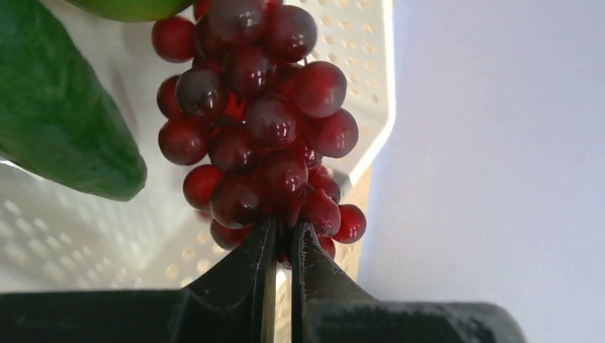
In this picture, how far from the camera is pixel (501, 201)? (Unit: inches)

16.9 in.

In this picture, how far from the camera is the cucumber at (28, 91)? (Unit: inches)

4.1 in.

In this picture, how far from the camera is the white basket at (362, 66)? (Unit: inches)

9.5 in.

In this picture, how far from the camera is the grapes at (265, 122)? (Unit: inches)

5.3 in.

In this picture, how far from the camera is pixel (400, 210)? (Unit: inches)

21.1 in.

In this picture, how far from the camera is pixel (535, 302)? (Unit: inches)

18.2 in.

